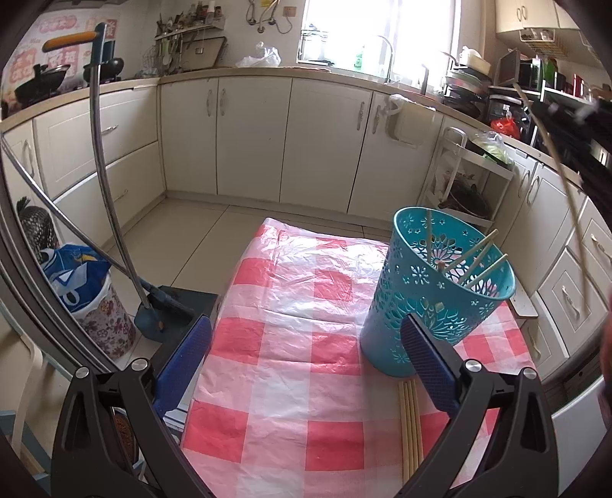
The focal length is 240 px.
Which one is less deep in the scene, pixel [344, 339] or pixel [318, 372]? Pixel [318, 372].
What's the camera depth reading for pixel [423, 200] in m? Roughly 1.141 m.
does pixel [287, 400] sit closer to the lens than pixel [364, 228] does Yes.
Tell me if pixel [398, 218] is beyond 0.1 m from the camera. Yes.
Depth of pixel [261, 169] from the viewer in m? Roughly 1.179 m.
